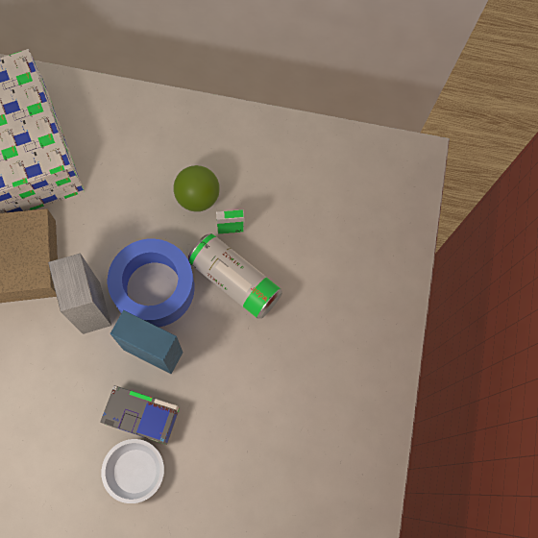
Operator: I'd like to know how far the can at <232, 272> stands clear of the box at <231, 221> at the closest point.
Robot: Approx. 1.2cm
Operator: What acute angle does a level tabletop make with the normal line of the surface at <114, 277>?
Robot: Approx. 90°
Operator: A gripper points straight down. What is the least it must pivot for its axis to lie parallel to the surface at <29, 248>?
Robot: Approx. 90°
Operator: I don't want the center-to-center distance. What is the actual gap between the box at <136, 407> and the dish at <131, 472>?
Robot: Approx. 0.5cm
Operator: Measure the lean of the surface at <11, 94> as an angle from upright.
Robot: Approx. 90°
